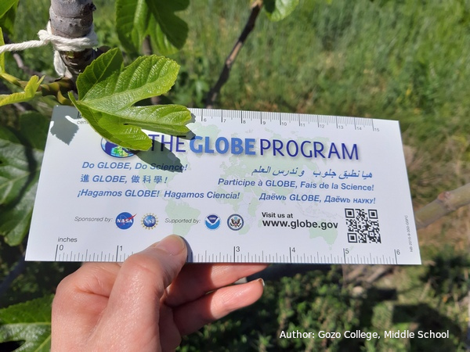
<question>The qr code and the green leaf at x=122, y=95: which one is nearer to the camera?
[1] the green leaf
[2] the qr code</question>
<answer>[1] the green leaf</answer>
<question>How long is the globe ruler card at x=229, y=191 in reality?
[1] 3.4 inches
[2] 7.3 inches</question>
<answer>[2] 7.3 inches</answer>
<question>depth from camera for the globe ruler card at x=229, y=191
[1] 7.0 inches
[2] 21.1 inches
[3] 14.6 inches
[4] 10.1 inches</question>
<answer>[4] 10.1 inches</answer>
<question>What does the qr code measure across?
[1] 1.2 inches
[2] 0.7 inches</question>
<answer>[2] 0.7 inches</answer>
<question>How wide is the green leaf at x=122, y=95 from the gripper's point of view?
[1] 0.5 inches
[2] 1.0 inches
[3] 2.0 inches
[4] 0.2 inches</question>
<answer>[3] 2.0 inches</answer>
